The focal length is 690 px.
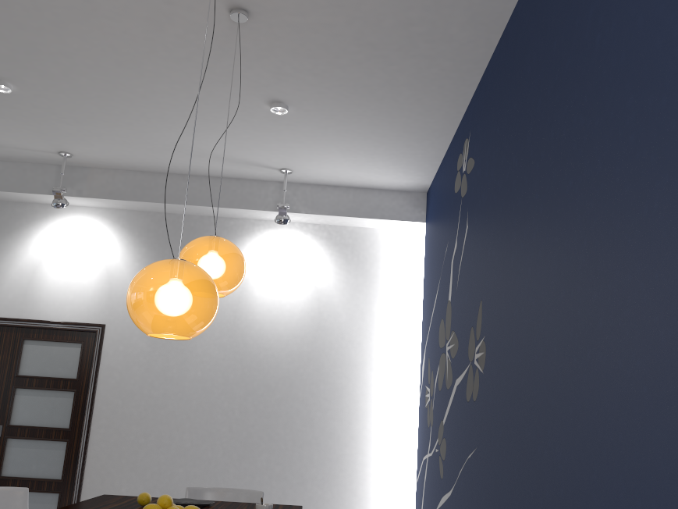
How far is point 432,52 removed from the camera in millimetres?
4264

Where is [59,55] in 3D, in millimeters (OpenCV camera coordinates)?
(-1838, -1307, 4620)

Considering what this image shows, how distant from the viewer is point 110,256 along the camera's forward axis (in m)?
6.74

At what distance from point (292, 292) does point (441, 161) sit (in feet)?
6.35

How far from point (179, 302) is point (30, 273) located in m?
4.71

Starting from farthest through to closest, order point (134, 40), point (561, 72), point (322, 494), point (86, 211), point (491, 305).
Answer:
point (86, 211), point (322, 494), point (134, 40), point (491, 305), point (561, 72)

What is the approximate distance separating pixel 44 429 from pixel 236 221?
261 cm

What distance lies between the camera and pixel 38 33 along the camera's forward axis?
14.4 feet

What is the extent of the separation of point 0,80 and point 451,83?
3.20 m

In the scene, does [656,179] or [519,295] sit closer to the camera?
[656,179]

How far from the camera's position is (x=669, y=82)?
6.33 feet

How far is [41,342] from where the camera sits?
21.5ft

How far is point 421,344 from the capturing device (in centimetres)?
630

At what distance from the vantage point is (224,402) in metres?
6.43

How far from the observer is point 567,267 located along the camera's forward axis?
2637 mm

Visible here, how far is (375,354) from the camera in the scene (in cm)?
659

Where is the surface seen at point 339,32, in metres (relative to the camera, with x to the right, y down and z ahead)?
(0.01, -1.31, 4.12)

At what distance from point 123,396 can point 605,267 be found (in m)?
5.20

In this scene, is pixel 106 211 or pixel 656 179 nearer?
pixel 656 179

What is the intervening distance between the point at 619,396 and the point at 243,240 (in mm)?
5089

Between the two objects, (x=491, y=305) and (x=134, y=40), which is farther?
(x=134, y=40)

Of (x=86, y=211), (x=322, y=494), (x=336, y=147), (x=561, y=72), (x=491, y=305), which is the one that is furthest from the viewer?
(x=86, y=211)

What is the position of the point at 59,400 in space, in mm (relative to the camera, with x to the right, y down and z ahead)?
(-2580, 1353, 6421)
